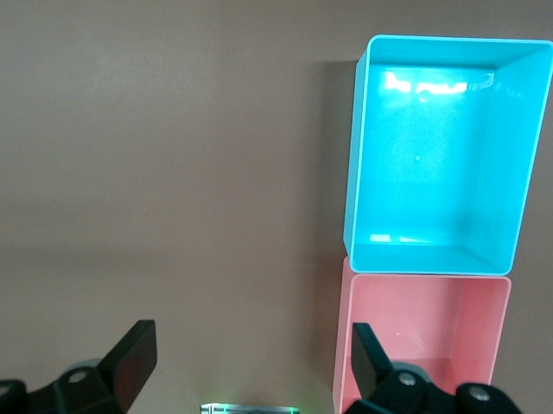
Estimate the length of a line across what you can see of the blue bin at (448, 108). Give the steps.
Actual size ≈ 31.9 cm
Edge pixels: (438, 273), (456, 38)
Size in the image = √((456 - 438)² + (273 - 38)²) = 236 px
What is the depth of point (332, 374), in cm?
64.4
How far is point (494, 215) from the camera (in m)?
0.51
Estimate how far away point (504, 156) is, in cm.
49.4
